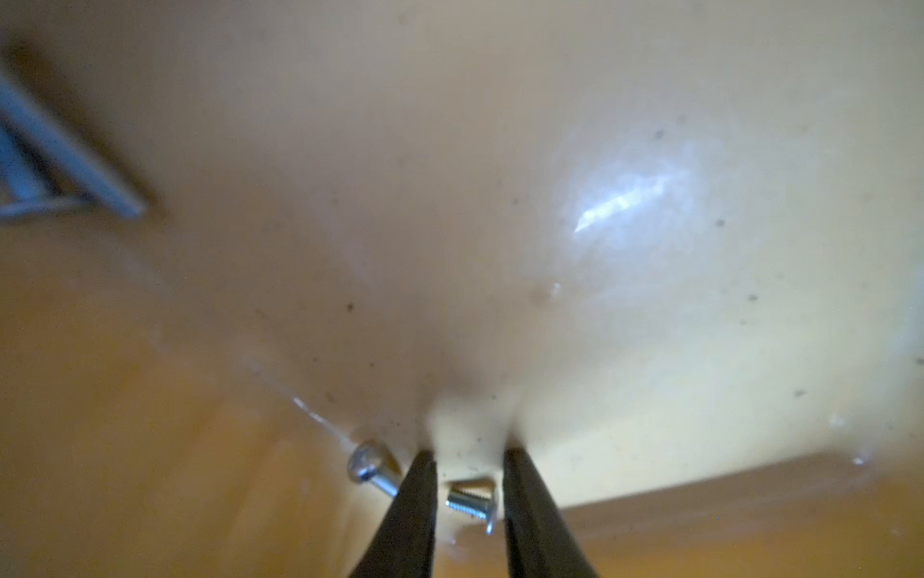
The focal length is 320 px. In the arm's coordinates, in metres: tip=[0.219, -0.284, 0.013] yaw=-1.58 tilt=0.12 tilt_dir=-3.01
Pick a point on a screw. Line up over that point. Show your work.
Screw: pixel (370, 464)
Spot straight below the gripper: (465, 468)
Offset right in the image ≈ -0.025 m
Offset up in the image ≈ 0.011 m
Image right, in the arm's axes = (cos(yaw), sin(yaw)) = (cos(-1.58), sin(-1.58)) = (-0.009, -1.000)
Image up, in the arm's axes = (-sin(yaw), cos(yaw)) = (1.000, -0.009)
Move = offset right × image right + offset up × image up = -0.025 × (-0.009, -1.000) + 0.011 × (1.000, -0.009) = (0.011, 0.025) m
Target = tip + move = (0.219, -0.284) + (0.011, 0.025) = (0.230, -0.259) m
Length of the move = √(0.011² + 0.025²) = 0.027 m
Lined up before moving (within 0.02 m)? 0.027 ≥ 0.02, so no
